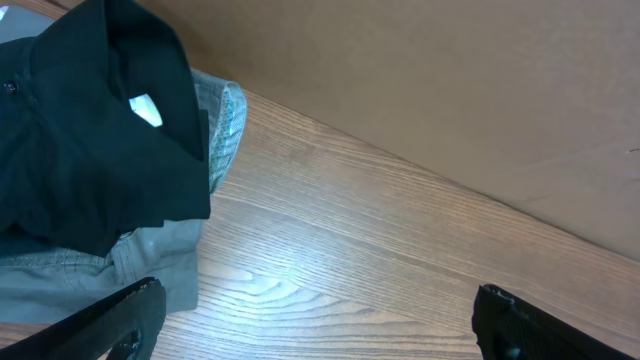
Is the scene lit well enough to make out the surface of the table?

Yes, the light is bright enough to show the table's surface clearly.

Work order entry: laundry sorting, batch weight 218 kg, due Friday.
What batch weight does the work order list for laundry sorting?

218 kg

What's the z-distance of the black garment @ column 81, row 131 from the camera? A rough figure will do. Tell me briefly.

Depth: 273 millimeters.

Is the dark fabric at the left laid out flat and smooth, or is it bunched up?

It is bunched up and loosely folded over itself.

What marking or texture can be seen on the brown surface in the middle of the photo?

It has a wood grain pattern with wavy lines and streaks.

